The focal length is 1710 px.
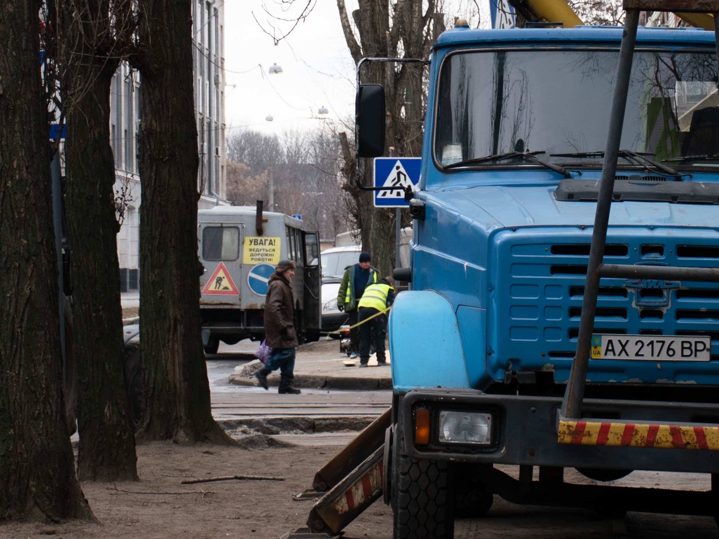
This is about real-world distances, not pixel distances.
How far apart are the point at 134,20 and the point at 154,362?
125 inches

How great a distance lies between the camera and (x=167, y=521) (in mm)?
10468

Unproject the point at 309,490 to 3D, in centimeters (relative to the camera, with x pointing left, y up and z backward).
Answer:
(34, -151, -1185)

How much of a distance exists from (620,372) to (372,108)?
2.51 m

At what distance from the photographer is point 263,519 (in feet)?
35.1

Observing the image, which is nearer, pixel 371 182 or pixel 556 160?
pixel 556 160

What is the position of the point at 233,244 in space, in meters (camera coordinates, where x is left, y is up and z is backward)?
(2.52, 0.50, -34.41)

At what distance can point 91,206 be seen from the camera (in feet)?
42.3

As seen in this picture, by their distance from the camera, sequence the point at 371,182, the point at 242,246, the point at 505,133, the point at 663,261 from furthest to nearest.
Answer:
the point at 242,246 > the point at 371,182 > the point at 505,133 > the point at 663,261

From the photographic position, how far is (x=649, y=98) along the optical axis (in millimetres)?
8590

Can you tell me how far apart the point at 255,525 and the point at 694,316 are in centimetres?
390

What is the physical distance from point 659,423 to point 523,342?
72 cm

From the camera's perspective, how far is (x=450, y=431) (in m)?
7.53

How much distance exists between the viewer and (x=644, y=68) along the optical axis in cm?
864

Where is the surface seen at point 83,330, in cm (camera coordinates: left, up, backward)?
(199, -43, -1254)

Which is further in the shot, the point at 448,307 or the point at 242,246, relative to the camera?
the point at 242,246

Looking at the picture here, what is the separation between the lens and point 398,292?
909 centimetres

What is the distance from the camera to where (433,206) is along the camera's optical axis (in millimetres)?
8676

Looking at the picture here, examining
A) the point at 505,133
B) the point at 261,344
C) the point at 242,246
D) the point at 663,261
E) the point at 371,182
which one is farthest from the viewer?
the point at 242,246

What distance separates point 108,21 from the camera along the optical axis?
42.3 feet

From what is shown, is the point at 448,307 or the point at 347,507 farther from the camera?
the point at 347,507

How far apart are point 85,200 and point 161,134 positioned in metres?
1.69

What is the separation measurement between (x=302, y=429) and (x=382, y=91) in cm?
952
